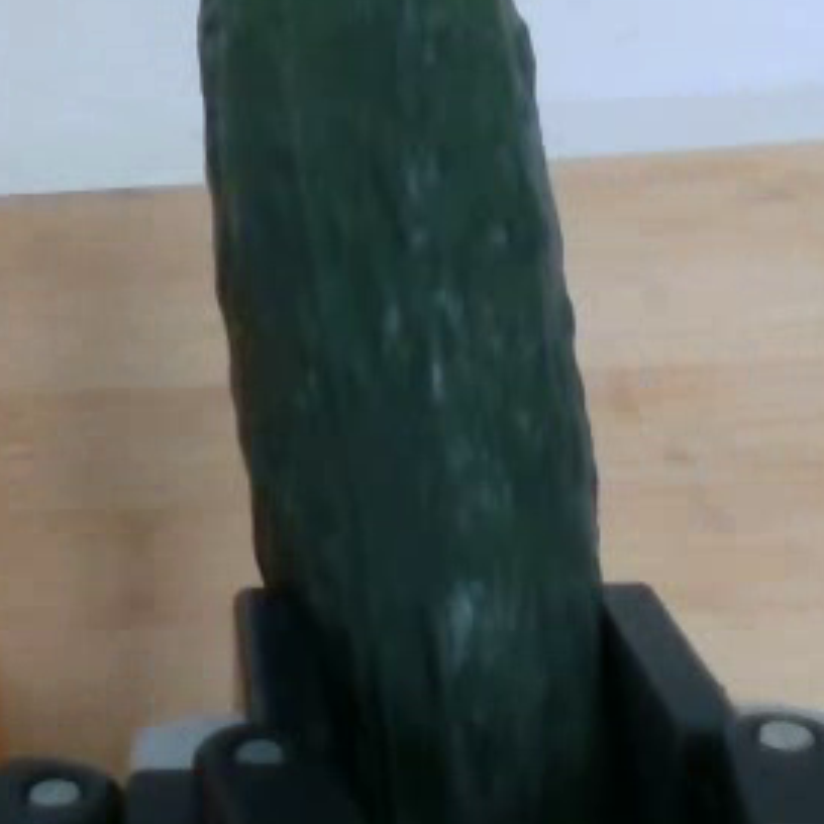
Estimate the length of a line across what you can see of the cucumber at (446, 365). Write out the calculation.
Real size ≈ 3.4 cm
Edges: (235, 397), (574, 347)
Size in pixels = √((574 − 235)² + (397 − 347)²) = 343 px
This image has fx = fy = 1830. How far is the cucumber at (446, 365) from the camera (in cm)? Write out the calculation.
Depth = focal length × real size / size in pixels = 1830 × 3.4 / 343 = 18.1 cm
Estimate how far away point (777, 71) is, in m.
0.360
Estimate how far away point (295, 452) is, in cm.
18.1
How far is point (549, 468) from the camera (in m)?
0.176
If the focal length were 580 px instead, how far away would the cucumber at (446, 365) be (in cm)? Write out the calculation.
Depth = focal length × real size / size in pixels = 580 × 3.4 / 343 = 5.7 cm
